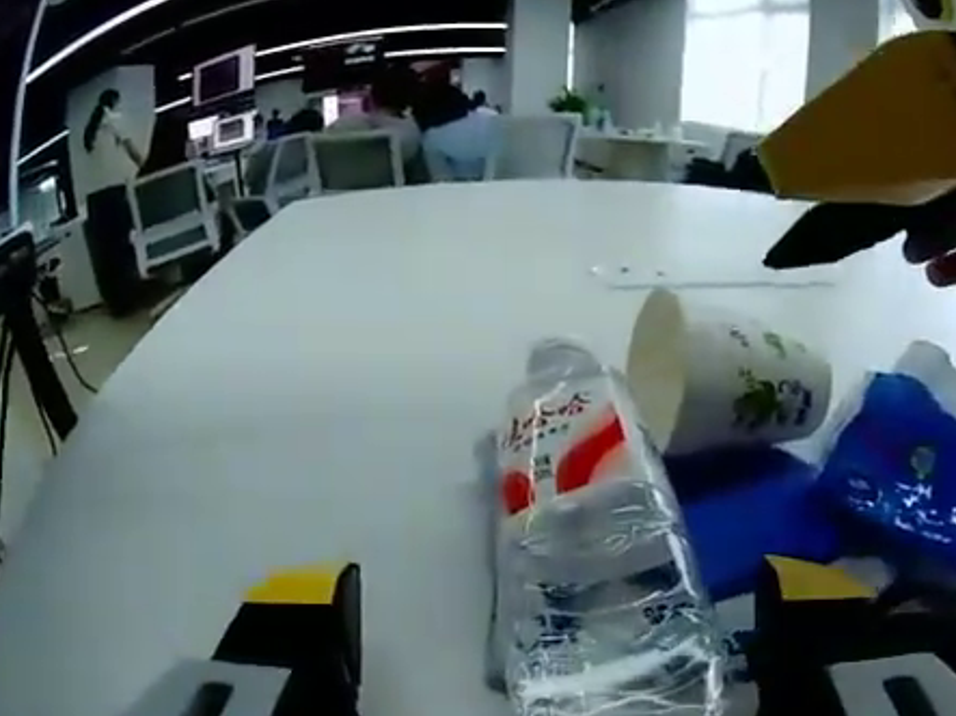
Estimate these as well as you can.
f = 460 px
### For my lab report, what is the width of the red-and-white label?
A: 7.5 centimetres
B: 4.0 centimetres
B

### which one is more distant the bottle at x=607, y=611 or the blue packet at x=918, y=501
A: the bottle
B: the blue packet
B

